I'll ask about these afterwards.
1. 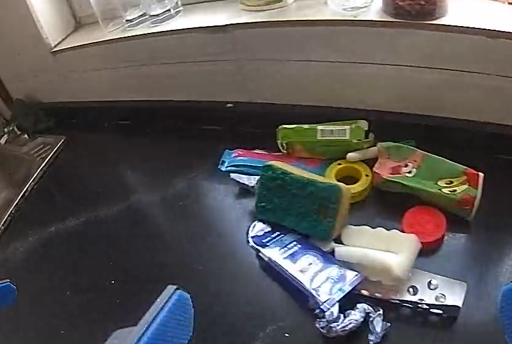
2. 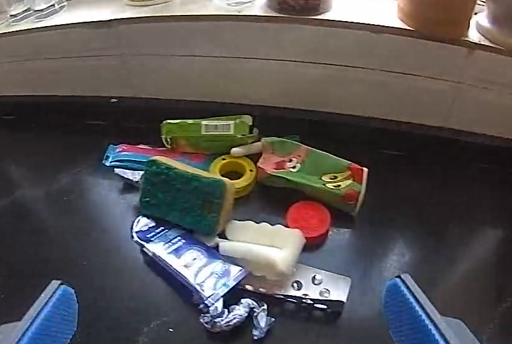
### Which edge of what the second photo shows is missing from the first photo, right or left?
Right.

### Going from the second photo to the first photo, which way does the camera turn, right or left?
Left.

